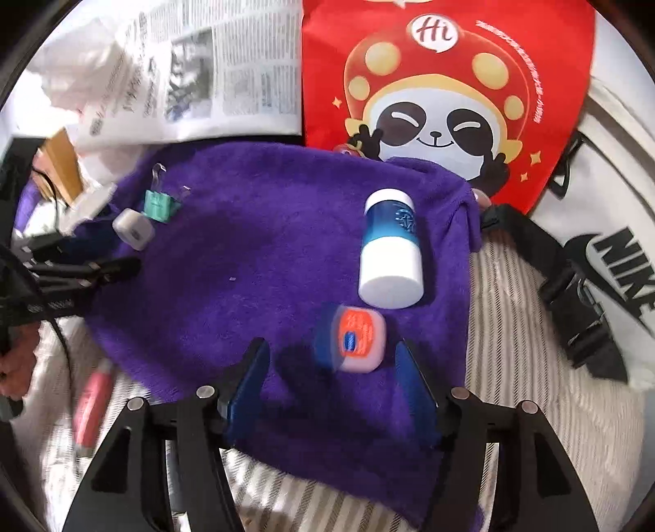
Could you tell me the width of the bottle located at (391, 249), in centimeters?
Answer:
3.4 centimeters
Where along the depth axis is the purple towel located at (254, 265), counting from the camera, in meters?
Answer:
0.167 meters
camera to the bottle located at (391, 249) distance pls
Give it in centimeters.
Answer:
13.3 centimeters
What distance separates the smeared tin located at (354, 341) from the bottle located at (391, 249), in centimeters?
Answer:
5.3 centimeters
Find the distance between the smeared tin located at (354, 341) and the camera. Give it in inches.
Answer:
4.6 inches
